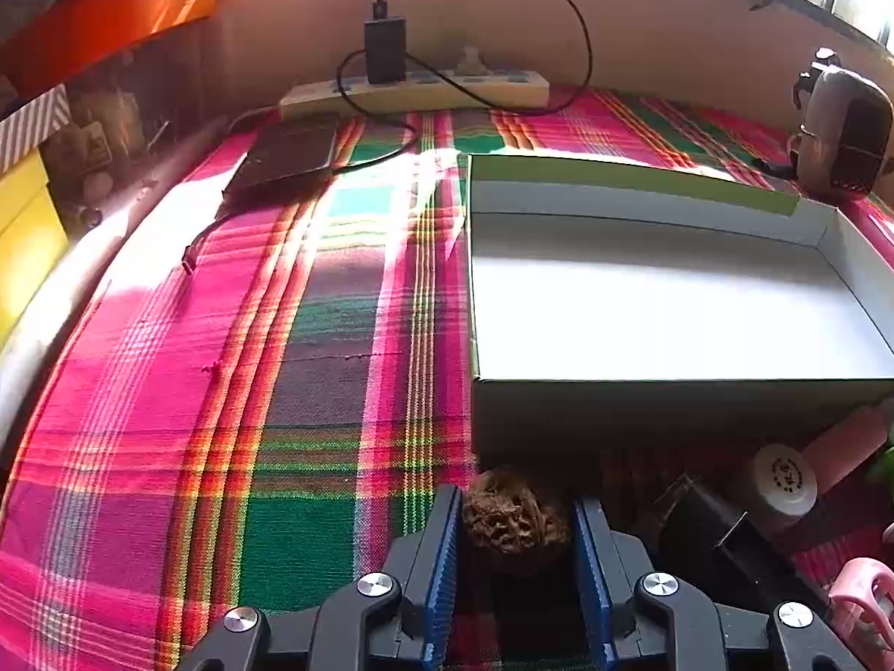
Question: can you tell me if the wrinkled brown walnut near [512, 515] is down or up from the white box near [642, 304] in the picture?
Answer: down

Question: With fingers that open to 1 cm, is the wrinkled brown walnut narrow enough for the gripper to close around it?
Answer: no

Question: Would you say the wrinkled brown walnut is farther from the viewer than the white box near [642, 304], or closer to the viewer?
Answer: closer

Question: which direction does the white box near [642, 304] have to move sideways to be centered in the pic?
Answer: left

